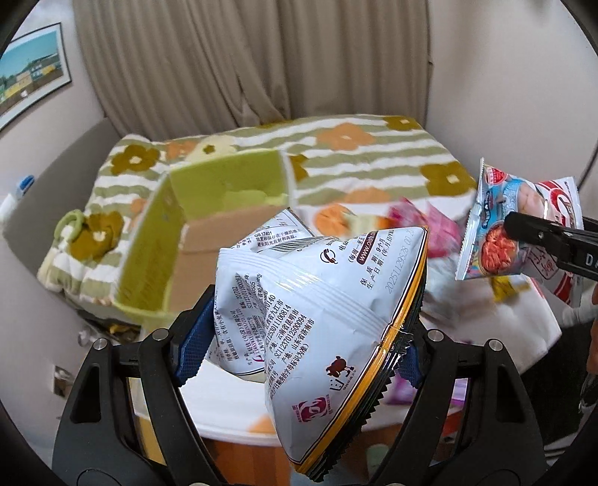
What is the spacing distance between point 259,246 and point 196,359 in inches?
2.24

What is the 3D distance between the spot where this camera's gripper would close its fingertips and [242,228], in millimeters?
358

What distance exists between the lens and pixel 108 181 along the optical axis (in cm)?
88.9

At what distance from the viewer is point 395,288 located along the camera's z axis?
0.074 metres

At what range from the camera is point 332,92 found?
1254 mm

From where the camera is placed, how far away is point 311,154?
3.307 ft

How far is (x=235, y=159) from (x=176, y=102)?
1.217 m

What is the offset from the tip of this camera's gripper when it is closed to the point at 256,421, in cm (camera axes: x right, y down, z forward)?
(-5.6, 21.6, 9.1)

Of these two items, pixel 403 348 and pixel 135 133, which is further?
pixel 135 133

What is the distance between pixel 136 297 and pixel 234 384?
197mm

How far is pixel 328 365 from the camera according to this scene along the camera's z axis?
0.066 meters

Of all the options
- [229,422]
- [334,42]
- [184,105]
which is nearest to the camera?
[229,422]

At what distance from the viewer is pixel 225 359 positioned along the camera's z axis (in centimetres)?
9.5

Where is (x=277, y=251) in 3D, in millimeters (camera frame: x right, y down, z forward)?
(-8, 9, 93)

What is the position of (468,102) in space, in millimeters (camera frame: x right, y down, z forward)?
(926, -701, 856)

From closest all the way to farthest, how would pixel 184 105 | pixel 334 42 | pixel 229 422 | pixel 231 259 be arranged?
pixel 231 259
pixel 229 422
pixel 334 42
pixel 184 105

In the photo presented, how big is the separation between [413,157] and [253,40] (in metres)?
1.078

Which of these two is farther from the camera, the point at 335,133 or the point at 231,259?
the point at 335,133

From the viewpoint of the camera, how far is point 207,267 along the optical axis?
0.408m

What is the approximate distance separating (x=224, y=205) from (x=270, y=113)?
3.294ft

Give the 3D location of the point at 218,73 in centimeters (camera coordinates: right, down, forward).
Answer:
(-47.2, -91.4, 105.9)

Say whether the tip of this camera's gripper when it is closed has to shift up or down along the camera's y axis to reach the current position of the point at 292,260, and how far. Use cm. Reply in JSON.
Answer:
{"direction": "up", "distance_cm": 2.4}

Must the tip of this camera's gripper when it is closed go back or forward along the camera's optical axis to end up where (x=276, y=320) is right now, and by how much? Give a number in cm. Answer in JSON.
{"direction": "back", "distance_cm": 5.4}

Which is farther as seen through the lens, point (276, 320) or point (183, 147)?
point (183, 147)

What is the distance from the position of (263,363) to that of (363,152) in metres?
1.039

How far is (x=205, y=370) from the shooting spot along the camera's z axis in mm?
275

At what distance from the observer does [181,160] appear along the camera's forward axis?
1.110 metres
